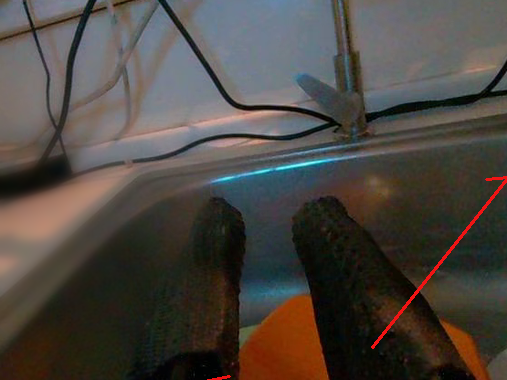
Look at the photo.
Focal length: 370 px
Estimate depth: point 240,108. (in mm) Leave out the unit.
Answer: 399
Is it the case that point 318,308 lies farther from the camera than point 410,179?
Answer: no
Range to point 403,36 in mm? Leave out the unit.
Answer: 405
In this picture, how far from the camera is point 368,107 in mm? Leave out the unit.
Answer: 432
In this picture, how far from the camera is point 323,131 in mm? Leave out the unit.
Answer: 434
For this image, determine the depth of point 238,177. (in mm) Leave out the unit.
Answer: 393
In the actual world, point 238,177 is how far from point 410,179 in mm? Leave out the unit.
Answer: 175
